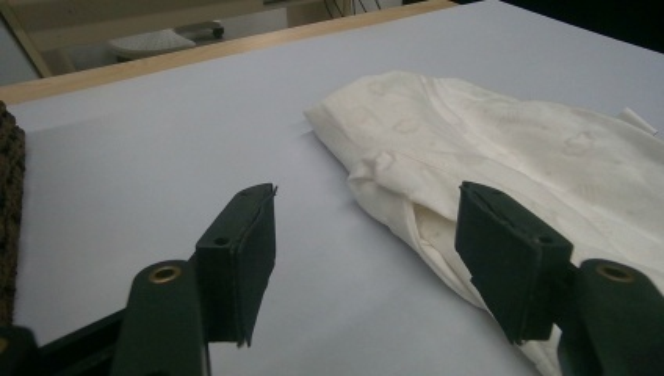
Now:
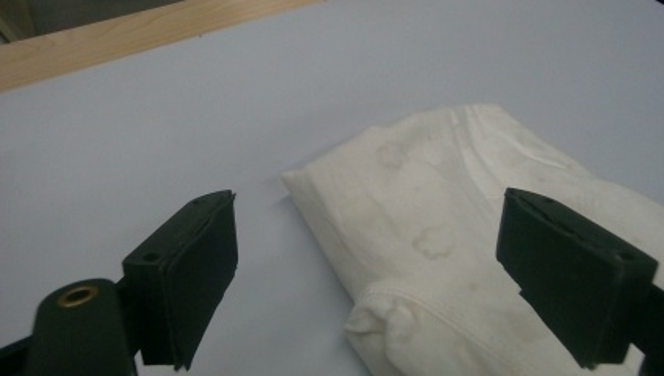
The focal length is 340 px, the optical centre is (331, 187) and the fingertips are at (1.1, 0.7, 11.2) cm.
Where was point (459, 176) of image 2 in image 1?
[427, 107]
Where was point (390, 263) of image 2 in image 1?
[377, 138]
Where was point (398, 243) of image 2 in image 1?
[382, 128]
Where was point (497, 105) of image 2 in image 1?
[456, 78]
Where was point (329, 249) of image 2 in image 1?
[336, 147]
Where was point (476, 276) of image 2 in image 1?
[434, 139]
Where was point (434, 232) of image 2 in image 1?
[406, 122]
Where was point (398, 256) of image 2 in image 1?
[383, 134]
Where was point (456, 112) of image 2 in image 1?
[425, 77]
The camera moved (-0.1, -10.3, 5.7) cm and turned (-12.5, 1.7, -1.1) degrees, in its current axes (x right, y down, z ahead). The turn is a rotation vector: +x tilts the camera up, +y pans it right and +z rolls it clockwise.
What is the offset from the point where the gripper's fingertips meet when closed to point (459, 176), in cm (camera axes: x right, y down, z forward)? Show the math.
Same point in image 1: (427, 107)
Lens distortion: small
Corrected for the turn = (427, 107) rotated by (12.5, -1.7, 1.1) degrees = (426, 26)
Disparity in y = 26 − 176 = -150 px
Pixels from centre = 26 − 187 = -161 px
Depth = (focal length × move down − pixels from centre × move ahead) ÷ disparity = (340 × (-10.3) − (-161) × 5.7) ÷ (-150) = (-3502 − (-917.7)) ÷ (-150) = -2584.3 ÷ (-150) = 17.2 cm
Right of the camera = (x − centre x) × depth ÷ focal length = (459 − 331) × 17.2 ÷ 340 = 6.5 cm
Down from the camera = (y − centre y) × depth ÷ focal length = (176 − 187) × 17.2 ÷ 340 = -0.6 cm
Offset = (right, down, depth) − fingertips = (6.5, -0.6, 17.2) − (1.1, 0.7, 11.2) = (5.4, -1.3, 6.0) cm
Between the fingers? no
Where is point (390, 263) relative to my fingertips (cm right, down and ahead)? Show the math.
Same point in image 1: (377, 138)
Lens distortion: small
Corrected for the turn = (377, 138) rotated by (12.5, -1.7, 1.1) degrees = (371, 60)
Disparity in y = 60 − 263 = -203 px
Pixels from centre = 60 − 187 = -127 px
Depth = (focal length × move down − pixels from centre × move ahead) ÷ disparity = (340 × (-10.3) − (-127) × 5.7) ÷ (-203) = (-3502 − (-723.9)) ÷ (-203) = -2778.1 ÷ (-203) = 13.7 cm
Right of the camera = (x − centre x) × depth ÷ focal length = (390 − 331) × 13.7 ÷ 340 = 2.4 cm
Down from the camera = (y − centre y) × depth ÷ focal length = (263 − 187) × 13.7 ÷ 340 = 3.1 cm
Offset = (right, down, depth) − fingertips = (2.4, 3.1, 13.7) − (1.1, 0.7, 11.2) = (1.3, 2.4, 2.5) cm
Between the fingers? no
